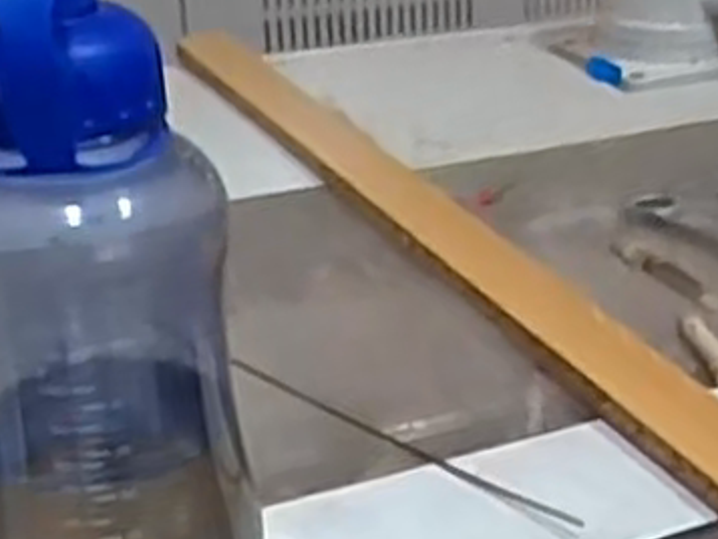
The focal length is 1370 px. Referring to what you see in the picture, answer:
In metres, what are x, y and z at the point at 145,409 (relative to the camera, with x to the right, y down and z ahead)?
(-0.074, 0.049, 0.486)

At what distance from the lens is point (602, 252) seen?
83.8 cm

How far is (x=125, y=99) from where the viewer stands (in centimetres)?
43.9

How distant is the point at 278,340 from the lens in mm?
776

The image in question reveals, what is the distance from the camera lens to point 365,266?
32.94 inches

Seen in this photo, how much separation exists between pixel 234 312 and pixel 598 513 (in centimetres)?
27.9

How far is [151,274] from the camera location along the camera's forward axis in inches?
18.04

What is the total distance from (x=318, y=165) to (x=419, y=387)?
0.220 meters

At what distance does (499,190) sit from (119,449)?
490 mm

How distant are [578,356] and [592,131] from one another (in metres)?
0.395

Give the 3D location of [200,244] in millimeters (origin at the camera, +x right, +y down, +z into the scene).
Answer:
(-54, -8, 478)

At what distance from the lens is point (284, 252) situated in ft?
2.750

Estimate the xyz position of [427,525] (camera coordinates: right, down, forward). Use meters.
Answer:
(0.030, 0.111, 0.592)

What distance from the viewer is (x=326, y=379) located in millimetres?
764

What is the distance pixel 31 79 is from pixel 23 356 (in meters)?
0.105

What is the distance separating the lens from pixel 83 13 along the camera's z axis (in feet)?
1.464

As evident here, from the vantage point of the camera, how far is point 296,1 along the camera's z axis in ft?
7.835

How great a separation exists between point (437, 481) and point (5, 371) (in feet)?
0.727
